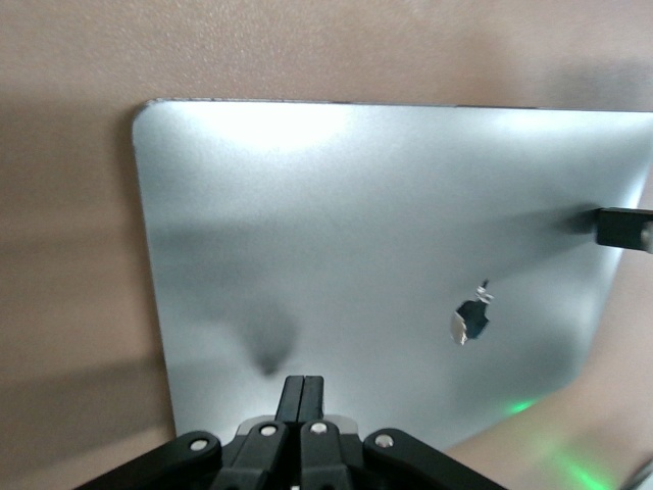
> Which one is closer to the lens, the lid at pixel (x=356, y=226) or the surface at (x=202, y=70), in this image? Tell me briefly.
The surface at (x=202, y=70) is closer.
> How far are the surface at (x=22, y=324) and the lid at pixel (x=356, y=226) from each other? Measure in m. A rough figure will do. Tell me briefly.
Approximately 0.12 meters.
> Please compute the straight-line distance between the surface at (x=467, y=168) and the surface at (x=186, y=217). Measure in m. A rough figure will do. Tell me briefly.
About 0.13 meters.
> Of the surface at (x=186, y=217) and the surface at (x=383, y=221), which is a longer way from the camera? Tell me briefly.
The surface at (x=383, y=221).
> the camera and the surface at (x=197, y=369) more than 0.38 meters apart? Return a boolean.
False
> Roughly how far is the surface at (x=383, y=221) from the surface at (x=271, y=196) in the actual scene? Measure in m. A rough figure will do. Tell me briefly.
My estimate is 0.05 meters.
